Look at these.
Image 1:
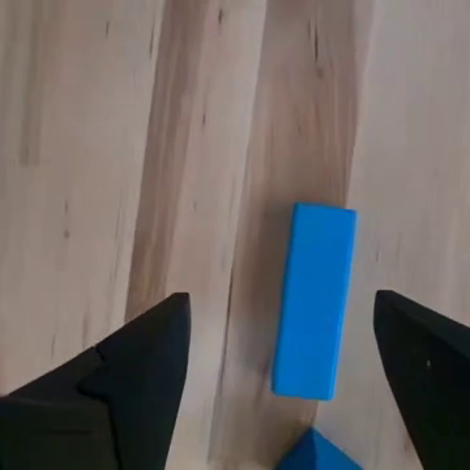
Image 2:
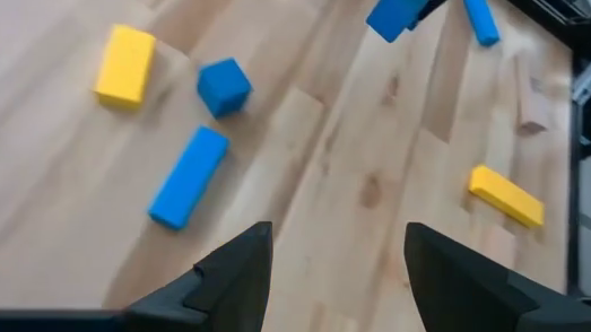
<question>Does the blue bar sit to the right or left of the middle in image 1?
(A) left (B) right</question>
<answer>B</answer>
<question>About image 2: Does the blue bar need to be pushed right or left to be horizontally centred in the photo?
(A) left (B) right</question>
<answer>B</answer>
